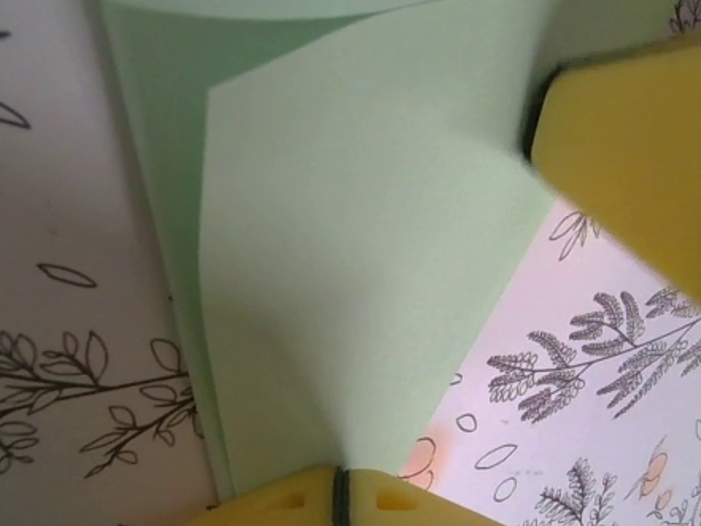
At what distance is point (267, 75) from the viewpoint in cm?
6.6

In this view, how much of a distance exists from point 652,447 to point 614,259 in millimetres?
71

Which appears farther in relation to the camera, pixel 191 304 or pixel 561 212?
pixel 561 212

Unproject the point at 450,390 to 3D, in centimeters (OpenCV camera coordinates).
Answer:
(1.7, 2.1, 10.3)

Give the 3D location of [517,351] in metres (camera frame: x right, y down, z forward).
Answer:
(0.030, 0.016, 0.112)

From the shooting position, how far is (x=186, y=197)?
2.55 inches

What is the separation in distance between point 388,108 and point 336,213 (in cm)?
1.4

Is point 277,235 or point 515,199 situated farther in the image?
point 515,199

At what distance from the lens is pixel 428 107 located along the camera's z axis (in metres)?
0.079

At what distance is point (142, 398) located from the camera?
70mm

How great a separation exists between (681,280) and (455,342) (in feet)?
0.115

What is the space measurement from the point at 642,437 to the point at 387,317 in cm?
10.4

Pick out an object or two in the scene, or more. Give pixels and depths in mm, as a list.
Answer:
- paper (337, 288): 81 mm

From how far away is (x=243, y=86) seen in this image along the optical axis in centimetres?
6.4

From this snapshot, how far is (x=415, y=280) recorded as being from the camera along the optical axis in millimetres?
88

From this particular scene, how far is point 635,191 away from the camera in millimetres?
78

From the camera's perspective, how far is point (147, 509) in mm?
75

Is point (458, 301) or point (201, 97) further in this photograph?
point (458, 301)
